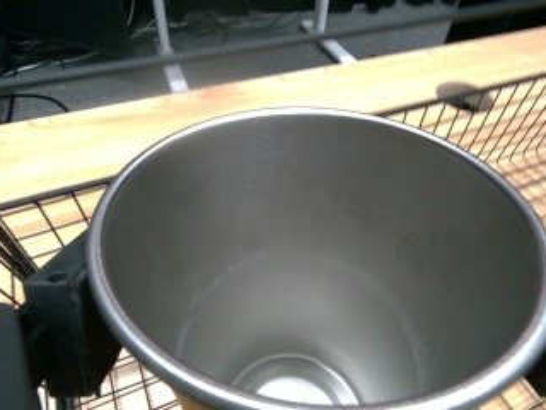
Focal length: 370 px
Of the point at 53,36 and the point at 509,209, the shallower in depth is the point at 509,209.
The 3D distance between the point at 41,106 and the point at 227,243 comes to 157 cm.
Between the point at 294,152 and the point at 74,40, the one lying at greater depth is the point at 74,40.
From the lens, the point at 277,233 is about 11 cm away.
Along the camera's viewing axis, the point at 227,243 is 11 cm out.
